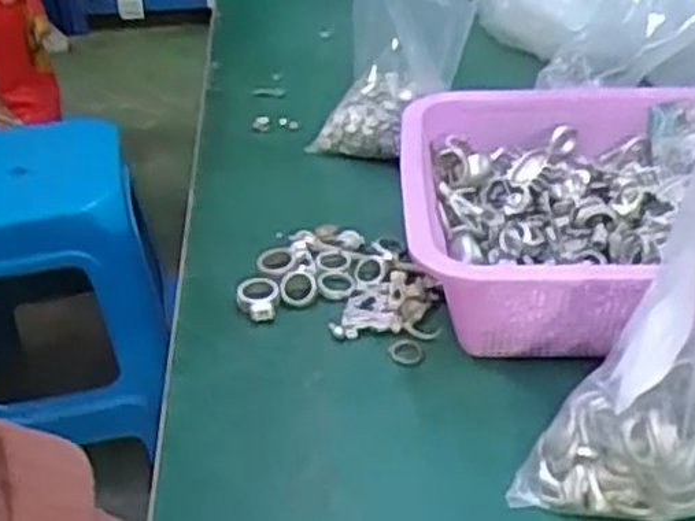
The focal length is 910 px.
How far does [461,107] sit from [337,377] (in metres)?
0.22

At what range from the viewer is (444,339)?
525 millimetres

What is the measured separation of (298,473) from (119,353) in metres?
0.88

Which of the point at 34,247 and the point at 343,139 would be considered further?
the point at 34,247

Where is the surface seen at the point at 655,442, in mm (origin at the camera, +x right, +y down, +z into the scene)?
(127, 75, 374)

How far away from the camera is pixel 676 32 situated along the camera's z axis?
0.69m

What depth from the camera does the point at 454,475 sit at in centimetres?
44.4

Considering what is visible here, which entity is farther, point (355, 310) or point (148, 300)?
point (148, 300)

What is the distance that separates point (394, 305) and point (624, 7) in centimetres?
40.2

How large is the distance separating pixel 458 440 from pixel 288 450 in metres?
0.09

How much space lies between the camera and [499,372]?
19.99 inches

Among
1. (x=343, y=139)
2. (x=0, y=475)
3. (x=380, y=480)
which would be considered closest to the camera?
(x=0, y=475)

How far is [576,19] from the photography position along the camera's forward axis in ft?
2.74

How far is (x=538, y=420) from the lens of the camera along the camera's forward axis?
47.4 cm

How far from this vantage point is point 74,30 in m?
2.72

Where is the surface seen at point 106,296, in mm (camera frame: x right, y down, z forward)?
(-333, 50, 1250)

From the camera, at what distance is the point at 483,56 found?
0.91 metres

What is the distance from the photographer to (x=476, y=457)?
0.45m

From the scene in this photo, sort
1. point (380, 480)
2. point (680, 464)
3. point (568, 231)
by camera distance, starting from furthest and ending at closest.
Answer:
point (568, 231), point (380, 480), point (680, 464)

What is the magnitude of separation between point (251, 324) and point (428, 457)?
146 millimetres

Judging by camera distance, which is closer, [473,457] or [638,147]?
[473,457]

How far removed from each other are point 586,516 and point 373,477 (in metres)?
0.10

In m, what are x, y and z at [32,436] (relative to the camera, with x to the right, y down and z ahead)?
(-0.111, 0.062, 0.318)
